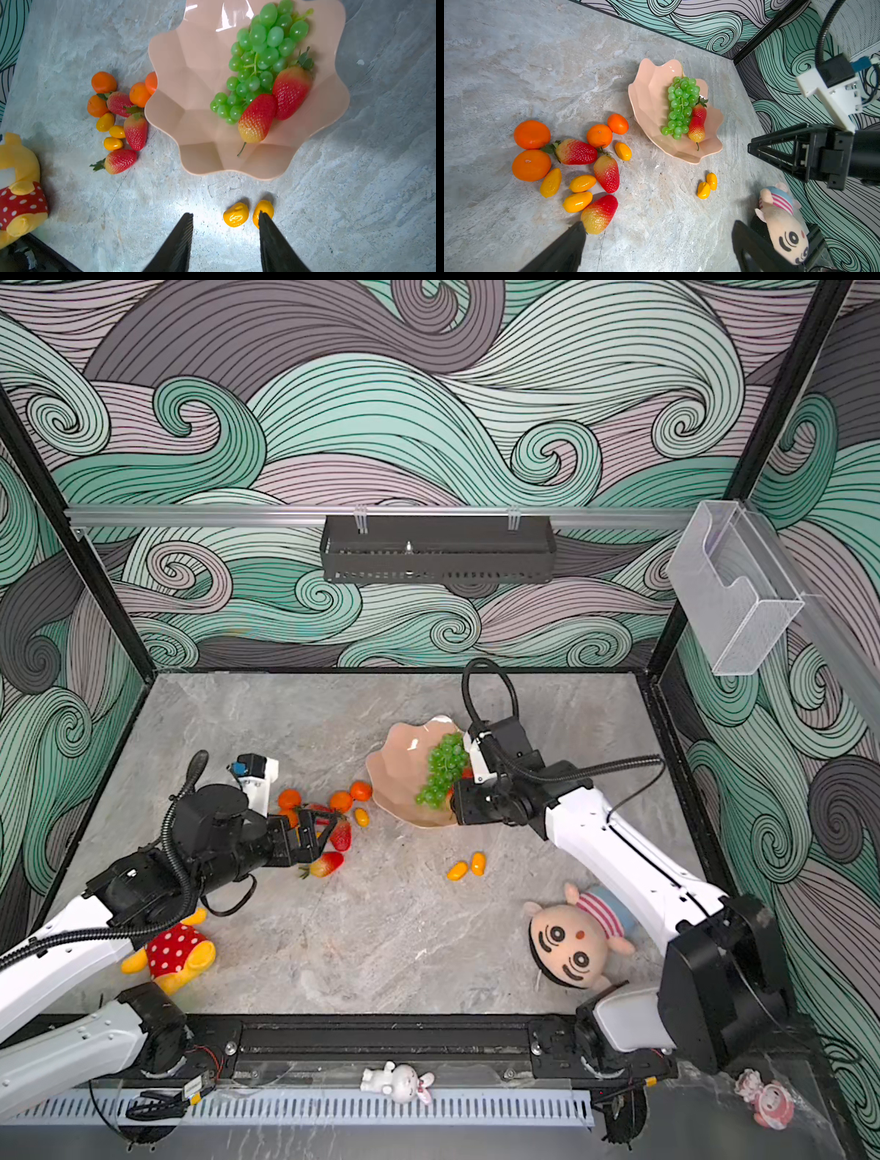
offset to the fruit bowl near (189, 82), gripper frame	left by 5 centimeters, up by 5 centimeters, forward by 19 centimeters
